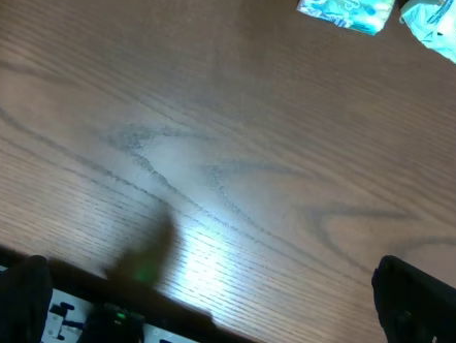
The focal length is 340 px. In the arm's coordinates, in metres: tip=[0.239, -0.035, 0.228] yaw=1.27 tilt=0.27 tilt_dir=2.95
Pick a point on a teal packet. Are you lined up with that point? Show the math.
Teal packet: at (441, 10)
Going straight down, the gripper lands at: (214, 145)
Gap right in the image ≈ 0.175 m
Gap up in the image ≈ 0.116 m
Image right, in the arm's axes = (cos(yaw), sin(yaw)) = (cos(1.27), sin(1.27)) = (0.296, 0.955)
Image up, in the arm's axes = (-sin(yaw), cos(yaw)) = (-0.955, 0.296)
Move = gap right · image right + gap up · image up = 0.175 · (0.296, 0.955) + 0.116 · (-0.955, 0.296) = (-0.059, 0.201) m
New position = tip + move = (0.239, -0.035) + (-0.059, 0.201) = (0.180, 0.166) m
Distance to move = √((-0.059)² + 0.201²) = 0.209 m
Lined up (within 0.02 m)? 0.209 ≥ 0.02, so no
